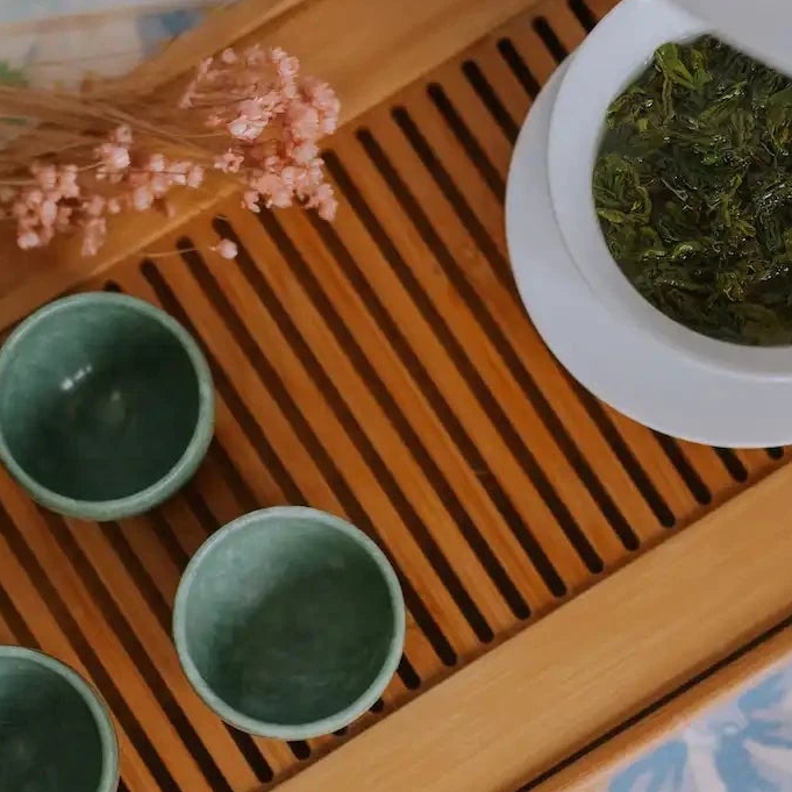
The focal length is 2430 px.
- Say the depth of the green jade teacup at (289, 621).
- It's 64.2 centimetres away.
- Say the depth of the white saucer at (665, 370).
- It's 61.6 centimetres away.
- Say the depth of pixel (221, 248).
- It's 62.9 centimetres away.
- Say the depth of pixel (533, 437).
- It's 63.5 centimetres away.
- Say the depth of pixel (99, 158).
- It's 62.1 centimetres away.
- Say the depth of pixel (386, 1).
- It's 64.6 centimetres away.
